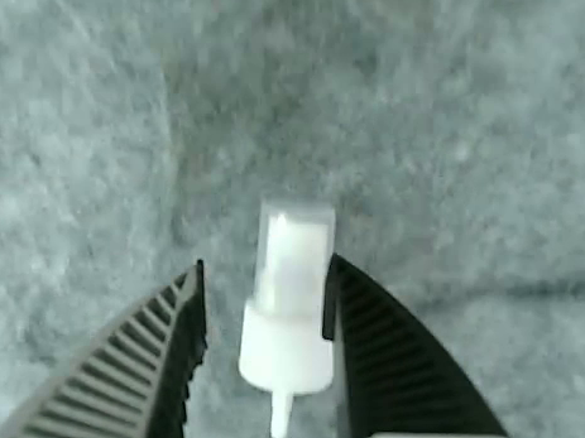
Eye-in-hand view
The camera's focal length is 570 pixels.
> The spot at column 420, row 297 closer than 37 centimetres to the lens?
Yep.
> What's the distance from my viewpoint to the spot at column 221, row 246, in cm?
It's roughly 14.5 centimetres from the lens.
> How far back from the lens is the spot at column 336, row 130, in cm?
That's 14.0 centimetres.
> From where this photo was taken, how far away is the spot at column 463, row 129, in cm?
About 14.2 centimetres.
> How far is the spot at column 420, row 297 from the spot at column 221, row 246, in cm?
~5.4 centimetres
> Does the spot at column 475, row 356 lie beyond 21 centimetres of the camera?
Nope.
